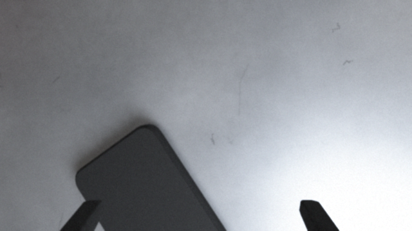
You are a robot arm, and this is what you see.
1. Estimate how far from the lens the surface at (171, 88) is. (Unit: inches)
6.1 in
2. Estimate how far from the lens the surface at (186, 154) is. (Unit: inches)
6.2 in
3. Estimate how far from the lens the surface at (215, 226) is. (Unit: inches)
5.9 in
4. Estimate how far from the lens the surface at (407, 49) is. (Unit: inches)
4.9 in
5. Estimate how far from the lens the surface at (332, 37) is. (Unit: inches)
5.2 in
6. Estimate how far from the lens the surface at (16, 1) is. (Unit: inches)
6.8 in
